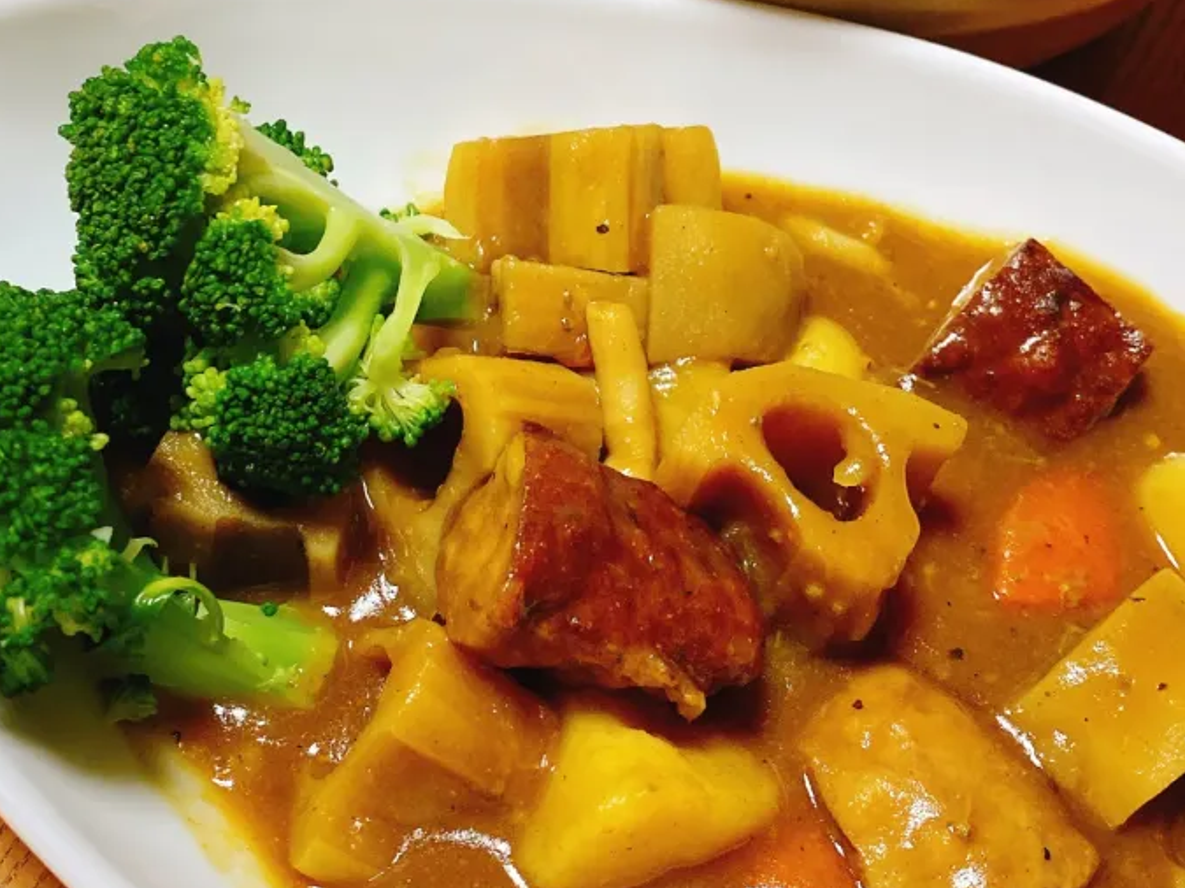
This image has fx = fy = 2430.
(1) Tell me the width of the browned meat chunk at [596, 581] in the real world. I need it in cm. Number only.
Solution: 2.3
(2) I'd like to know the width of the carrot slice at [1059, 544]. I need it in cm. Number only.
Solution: 1.6
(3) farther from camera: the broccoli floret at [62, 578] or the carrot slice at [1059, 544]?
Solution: carrot slice
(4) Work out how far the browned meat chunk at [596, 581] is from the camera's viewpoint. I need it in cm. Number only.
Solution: 26.4
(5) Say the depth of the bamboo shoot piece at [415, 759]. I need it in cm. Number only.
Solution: 26.2
